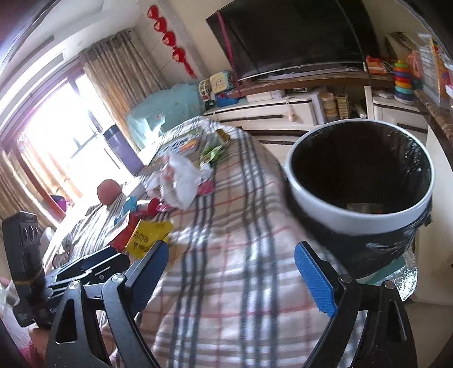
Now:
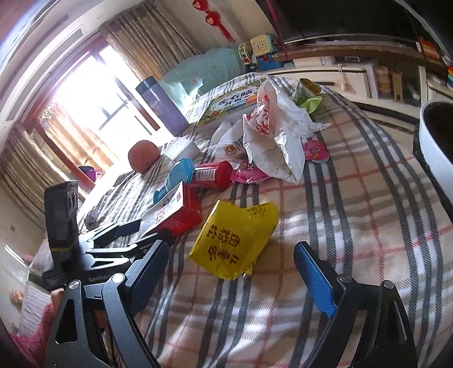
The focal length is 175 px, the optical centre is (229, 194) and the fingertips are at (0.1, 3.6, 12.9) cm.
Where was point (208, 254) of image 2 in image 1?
[133, 247]
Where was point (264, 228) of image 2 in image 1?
[162, 234]
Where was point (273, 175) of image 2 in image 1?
[173, 205]
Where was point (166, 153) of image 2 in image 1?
[124, 191]
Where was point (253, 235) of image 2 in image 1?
[156, 237]
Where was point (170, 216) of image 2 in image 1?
[120, 232]
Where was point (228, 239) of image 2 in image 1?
[143, 238]
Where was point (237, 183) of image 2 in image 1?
[161, 211]
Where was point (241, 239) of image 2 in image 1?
[149, 238]
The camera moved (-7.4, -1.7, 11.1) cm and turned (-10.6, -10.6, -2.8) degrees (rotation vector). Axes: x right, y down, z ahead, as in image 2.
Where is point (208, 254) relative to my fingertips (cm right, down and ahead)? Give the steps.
Match in image 1: (133, 247)
Lens distortion: too large to triangulate
Depth ≈ 11.2 cm
Right of the camera ≈ -1.4 cm
Down from the camera ≈ 4.0 cm
From the fingertips = (right, down, depth) - fingertips = (-1.4, 4.0, 11.2) - (0.1, 3.6, 12.9) = (-1.5, 0.4, -1.7) cm
Is that point where the fingertips would close? yes
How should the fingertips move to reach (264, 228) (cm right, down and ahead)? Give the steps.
Match in image 1: (162, 234)
Lens distortion: too large to triangulate
Depth ≈ 12.3 cm
Right of the camera = (x - centre x) · depth / focal length = (264 - 229) · 12.3 / 175 = 2.5 cm
Down from the camera = (y - centre y) · depth / focal length = (228 - 194) · 12.3 / 175 = 2.4 cm
From the fingertips = (right, down, depth) - fingertips = (2.5, 2.4, 12.3) - (0.1, 3.6, 12.9) = (2.4, -1.2, -0.6) cm
Is that point where the fingertips would close? maybe
